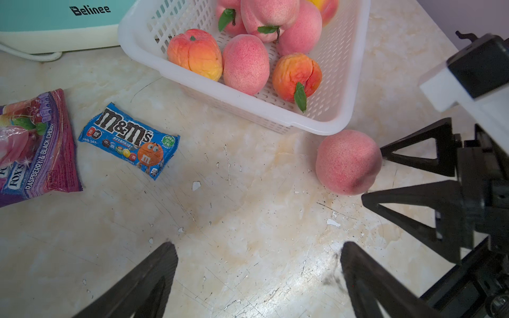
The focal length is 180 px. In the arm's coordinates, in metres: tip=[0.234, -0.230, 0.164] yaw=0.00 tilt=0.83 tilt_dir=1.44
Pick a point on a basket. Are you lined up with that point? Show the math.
Basket: pixel (154, 20)
Spot straight below the gripper: (239, 235)
Gap right in the picture ≈ -0.113 m
Gap up in the picture ≈ 0.223 m
Picture right, in the arm's axes = (cos(yaw), sin(yaw)) = (cos(0.00), sin(0.00)) = (1.000, 0.000)
Picture up, in the arm's axes = (-sin(yaw), cos(yaw)) = (0.000, 1.000)
Move = gap right * picture right + gap up * picture up = -0.113 * (1.000, 0.000) + 0.223 * (0.000, 1.000) = (-0.113, 0.223) m
New position = tip + move = (0.234, -0.230) + (-0.113, 0.223) = (0.121, -0.007) m
Length of the move = sqrt((-0.113)^2 + 0.223^2) = 0.250 m
Lined up (within 0.02 m)? 0.250 >= 0.02, so no
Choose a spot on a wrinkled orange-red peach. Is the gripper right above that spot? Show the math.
Wrinkled orange-red peach: pixel (193, 51)
Spot straight below the gripper: (239, 235)
Gap right in the picture ≈ -0.066 m
Gap up in the picture ≈ 0.194 m
Picture right, in the arm's axes = (cos(yaw), sin(yaw)) = (cos(0.00), sin(0.00)) = (1.000, 0.000)
Picture up, in the arm's axes = (-sin(yaw), cos(yaw)) = (0.000, 1.000)
Move = gap right * picture right + gap up * picture up = -0.066 * (1.000, 0.000) + 0.194 * (0.000, 1.000) = (-0.066, 0.194) m
New position = tip + move = (0.234, -0.230) + (-0.066, 0.194) = (0.168, -0.036) m
Length of the move = sqrt((-0.066)^2 + 0.194^2) = 0.205 m
Lined up (within 0.02 m)? 0.205 >= 0.02, so no
